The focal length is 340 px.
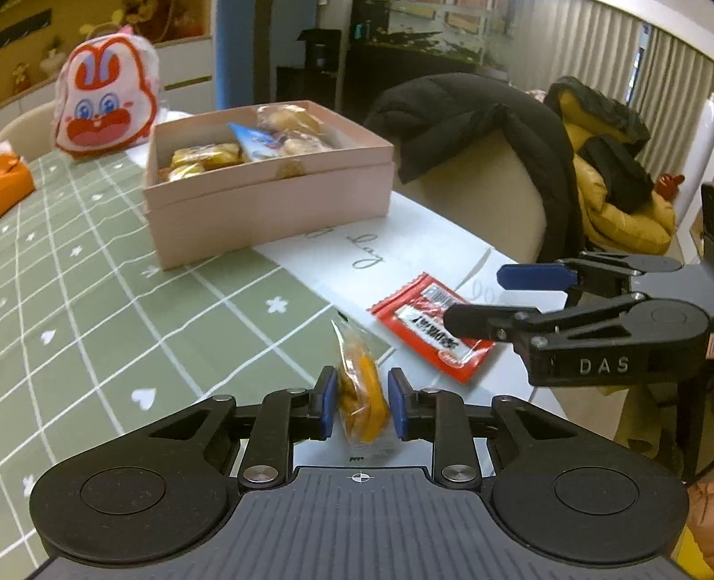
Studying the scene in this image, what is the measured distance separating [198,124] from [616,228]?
5.321 ft

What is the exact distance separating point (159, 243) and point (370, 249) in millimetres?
157

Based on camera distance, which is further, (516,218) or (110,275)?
(516,218)

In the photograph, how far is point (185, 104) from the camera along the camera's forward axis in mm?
1117

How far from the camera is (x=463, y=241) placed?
27.9 centimetres

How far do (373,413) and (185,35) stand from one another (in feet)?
5.34

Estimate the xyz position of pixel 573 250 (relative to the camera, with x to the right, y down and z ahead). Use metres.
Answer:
(0.353, -0.065, 0.466)

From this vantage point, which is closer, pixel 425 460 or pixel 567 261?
pixel 425 460

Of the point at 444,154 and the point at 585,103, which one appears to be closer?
the point at 444,154

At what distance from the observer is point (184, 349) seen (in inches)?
6.74

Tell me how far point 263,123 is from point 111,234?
0.643 ft

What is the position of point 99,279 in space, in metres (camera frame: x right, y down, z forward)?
(-0.198, -0.009, 0.204)

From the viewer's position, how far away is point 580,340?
104 millimetres

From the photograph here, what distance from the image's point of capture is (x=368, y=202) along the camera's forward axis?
0.28 metres

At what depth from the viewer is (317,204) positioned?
0.832 ft

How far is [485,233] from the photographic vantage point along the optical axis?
56.8cm

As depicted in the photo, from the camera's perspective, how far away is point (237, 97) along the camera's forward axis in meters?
2.68

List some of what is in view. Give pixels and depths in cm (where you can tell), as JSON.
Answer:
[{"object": "green checked tablecloth", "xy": [88, 290], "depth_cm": 19.4}, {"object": "packet", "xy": [426, 328], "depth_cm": 19.9}, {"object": "open pink box", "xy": [268, 202], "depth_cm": 23.2}, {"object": "clear-wrapped orange snack", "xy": [361, 398]}]
